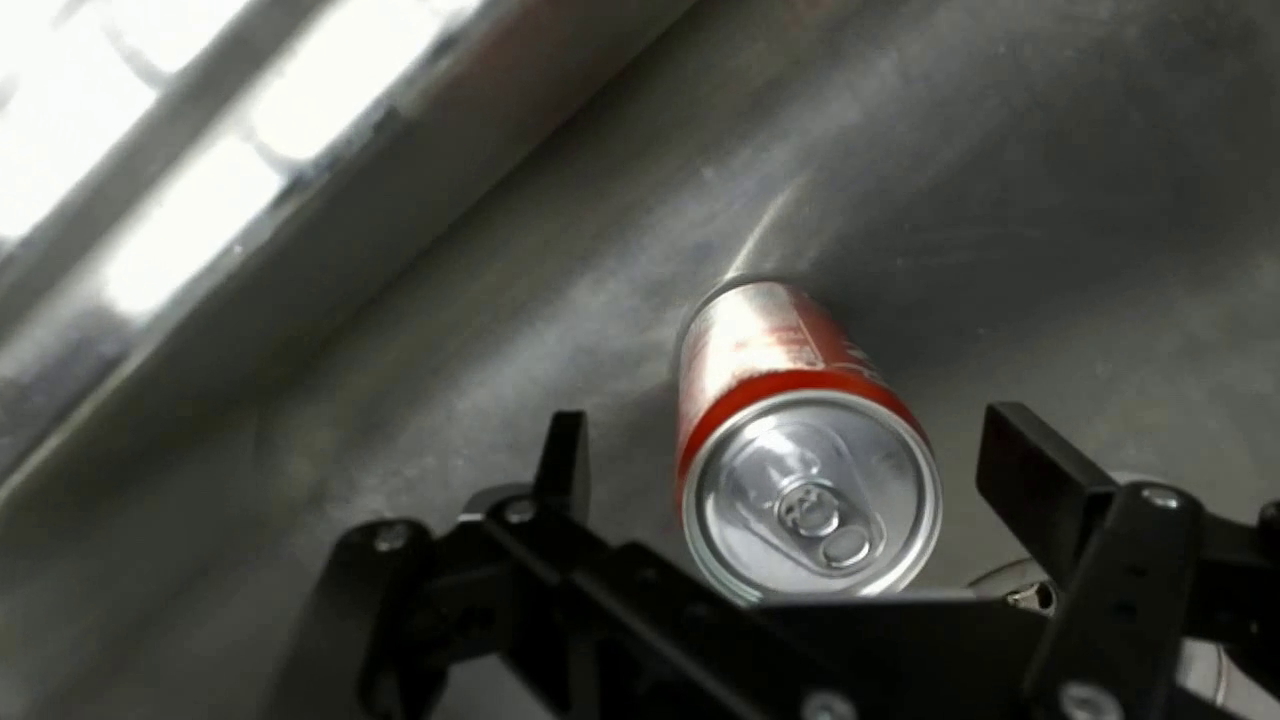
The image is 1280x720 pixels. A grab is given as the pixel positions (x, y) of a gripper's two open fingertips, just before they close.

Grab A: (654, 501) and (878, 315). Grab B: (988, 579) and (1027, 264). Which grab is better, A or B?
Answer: A

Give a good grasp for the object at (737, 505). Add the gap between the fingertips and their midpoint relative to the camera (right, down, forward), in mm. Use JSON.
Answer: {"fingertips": [[667, 533], [923, 341]], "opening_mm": 80, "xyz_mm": [36, 20, 183]}

